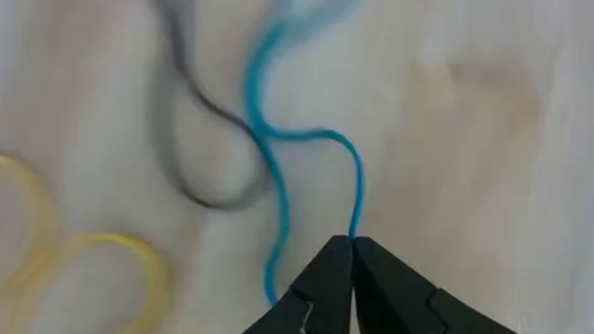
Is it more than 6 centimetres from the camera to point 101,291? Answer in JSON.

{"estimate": true}

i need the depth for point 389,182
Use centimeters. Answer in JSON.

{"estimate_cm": 12.2}

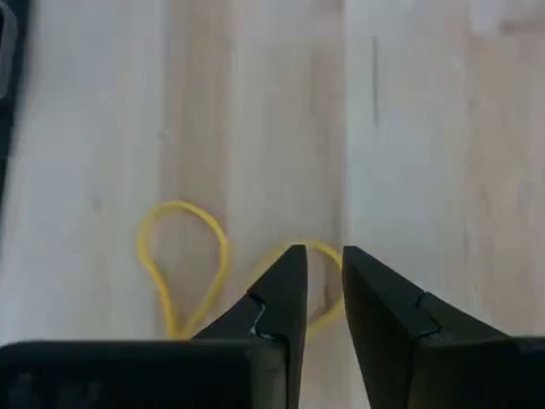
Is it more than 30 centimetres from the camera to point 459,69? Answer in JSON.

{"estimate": false}

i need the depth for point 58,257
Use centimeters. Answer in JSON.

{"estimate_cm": 15.0}

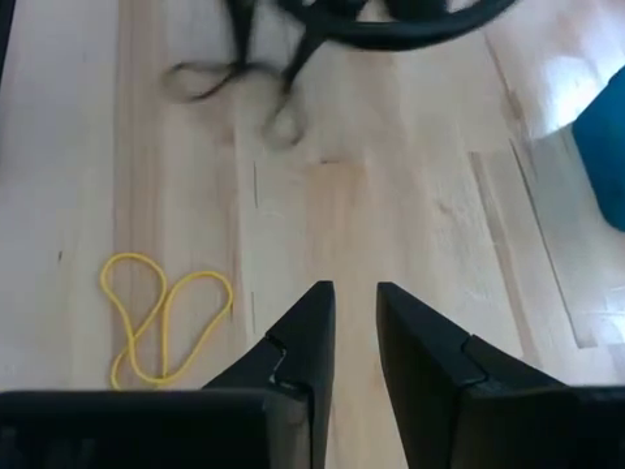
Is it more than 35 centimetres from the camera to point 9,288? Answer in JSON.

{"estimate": false}

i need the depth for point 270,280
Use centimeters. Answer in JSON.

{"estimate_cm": 25.5}

